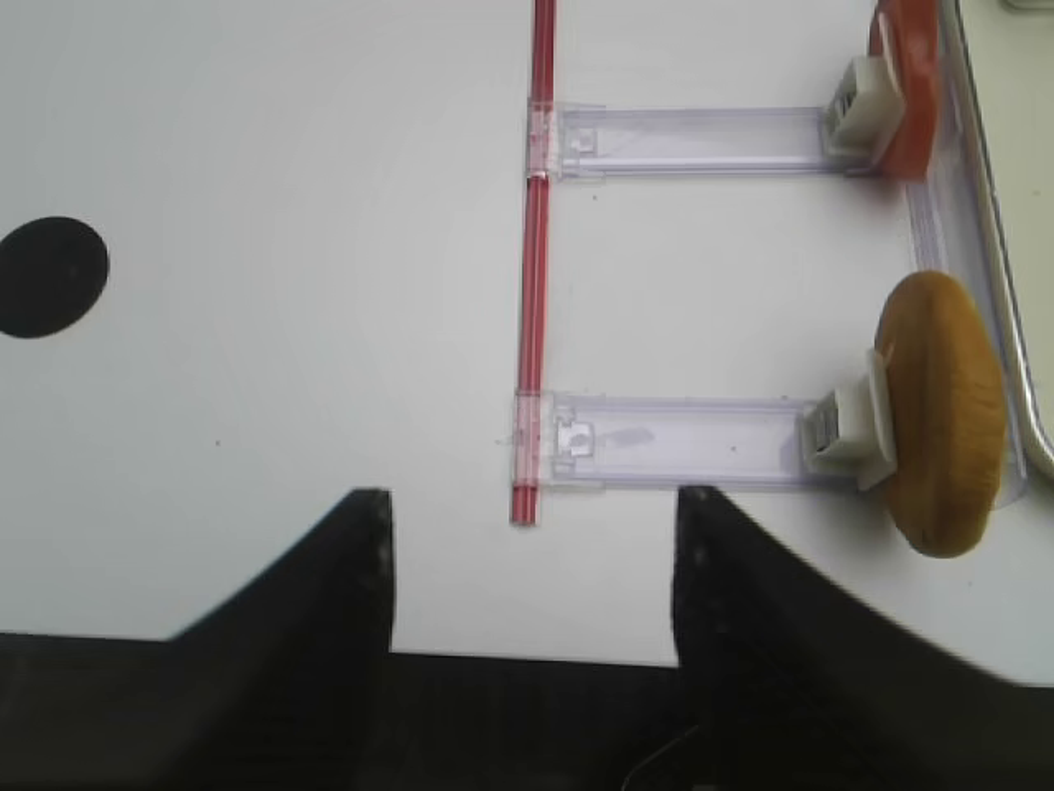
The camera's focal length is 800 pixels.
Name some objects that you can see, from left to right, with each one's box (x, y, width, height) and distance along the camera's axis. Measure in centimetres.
black round disc: [0, 218, 109, 120], 36.9 cm
red strip: [511, 0, 44, 526], 35.1 cm
clear plastic rail: [514, 394, 509, 114], 32.3 cm
clear plastic rail: [529, 104, 341, 76], 37.4 cm
brown oval bread: [874, 272, 132, 285], 23.1 cm
beige tray: [942, 0, 112, 476], 37.3 cm

